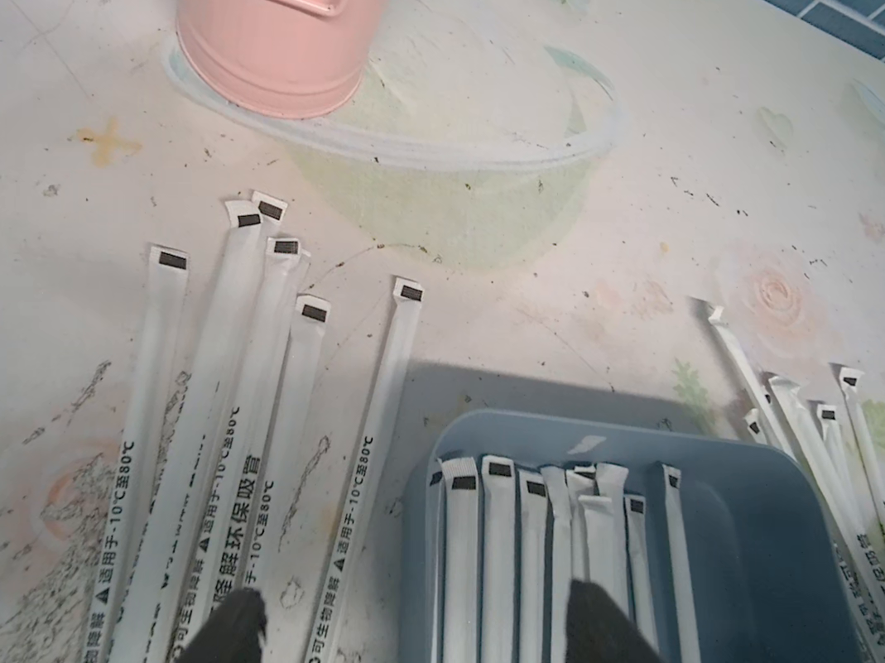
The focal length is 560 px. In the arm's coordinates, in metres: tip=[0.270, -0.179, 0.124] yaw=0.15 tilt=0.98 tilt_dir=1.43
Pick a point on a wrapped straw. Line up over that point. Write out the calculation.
Wrapped straw: pixel (238, 434)
Going straight down, the gripper lands at: (281, 581)
Offset right in the image ≈ -0.020 m
Offset up in the image ≈ 0.044 m
Image right, in the arm's axes = (cos(yaw), sin(yaw)) = (cos(0.15), sin(0.15)) = (0.989, 0.149)
Image up, in the arm's axes = (-sin(yaw), cos(yaw)) = (-0.149, 0.989)
Move = offset right × image right + offset up × image up = -0.020 × (0.989, 0.149) + 0.044 × (-0.149, 0.989) = (-0.026, 0.041) m
Target = tip + move = (0.270, -0.179) + (-0.026, 0.041) = (0.244, -0.138) m
Distance to move = √((-0.026)² + 0.041²) = 0.049 m
Lined up to begin with (within 0.02 m)? 0.049 ≥ 0.02, so no
